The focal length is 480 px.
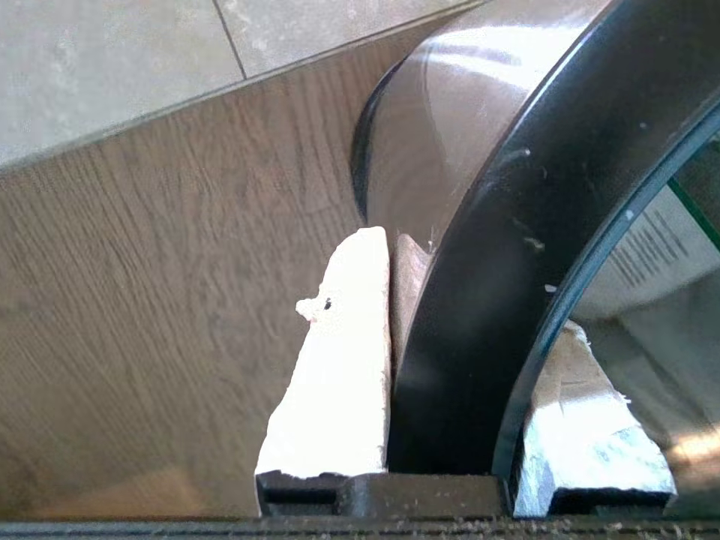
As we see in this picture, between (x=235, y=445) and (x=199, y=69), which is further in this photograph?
(x=235, y=445)

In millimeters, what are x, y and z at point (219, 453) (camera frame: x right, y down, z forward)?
(-170, 223, 597)

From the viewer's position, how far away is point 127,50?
460 millimetres

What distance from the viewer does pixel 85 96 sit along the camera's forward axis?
470 millimetres

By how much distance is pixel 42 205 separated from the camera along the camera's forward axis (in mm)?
499

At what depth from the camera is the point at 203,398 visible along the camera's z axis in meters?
0.57

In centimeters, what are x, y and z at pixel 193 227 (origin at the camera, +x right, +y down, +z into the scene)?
(-17.1, -4.3, 51.1)

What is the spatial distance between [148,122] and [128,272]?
0.16 m

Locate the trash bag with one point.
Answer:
(667, 255)

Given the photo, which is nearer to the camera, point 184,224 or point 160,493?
point 184,224

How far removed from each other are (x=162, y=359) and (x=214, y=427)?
0.10 meters

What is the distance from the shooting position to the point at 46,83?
1.527ft

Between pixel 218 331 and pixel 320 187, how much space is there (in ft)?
0.65

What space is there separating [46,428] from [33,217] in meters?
0.25

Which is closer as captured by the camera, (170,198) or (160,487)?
(170,198)

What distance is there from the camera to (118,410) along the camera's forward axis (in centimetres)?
57.1

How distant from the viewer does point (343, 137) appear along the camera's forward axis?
0.49m

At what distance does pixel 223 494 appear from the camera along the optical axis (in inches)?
24.30
